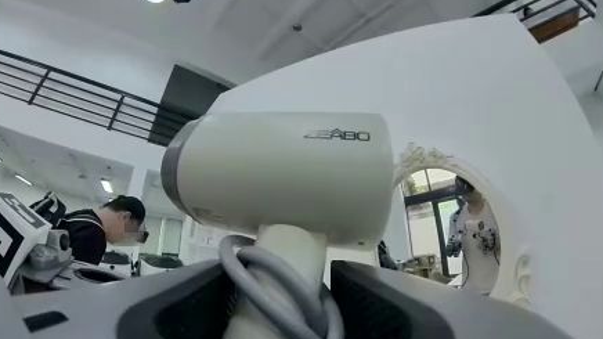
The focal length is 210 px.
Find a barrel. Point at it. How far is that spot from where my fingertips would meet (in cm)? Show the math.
Where the fingertips would meet: at (276, 260), depth ≈ 10.7 cm
Barrel: at (277, 175), depth ≈ 8.7 cm
Forward = object depth − fingertip depth = 8.7 − 10.7 = -2.0 cm
Right of the fingertips ≈ 0.2 cm
Down from the fingertips ≈ -4.8 cm
Total distance = √(forward² + right² + down²) = √((-2.0)² + 0.2² + (-4.8)²) = 5.2 cm
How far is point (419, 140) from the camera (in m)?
0.736
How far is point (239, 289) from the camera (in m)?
0.078
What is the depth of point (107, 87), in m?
2.903
